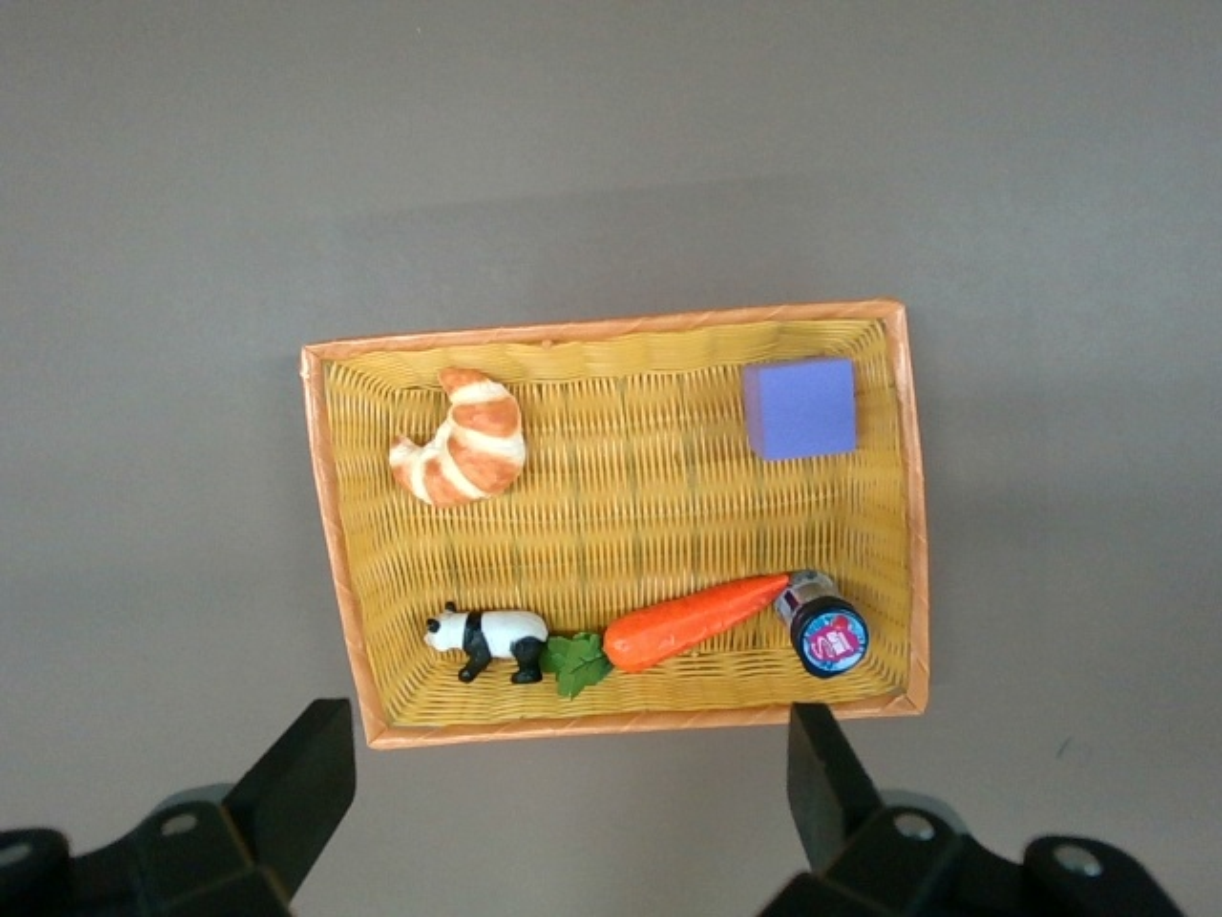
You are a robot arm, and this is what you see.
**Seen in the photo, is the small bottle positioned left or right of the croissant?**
Right.

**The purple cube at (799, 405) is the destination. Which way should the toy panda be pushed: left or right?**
Right.

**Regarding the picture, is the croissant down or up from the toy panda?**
Up.

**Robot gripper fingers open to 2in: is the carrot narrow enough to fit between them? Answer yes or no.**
Yes.

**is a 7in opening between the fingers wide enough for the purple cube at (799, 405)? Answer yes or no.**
Yes.

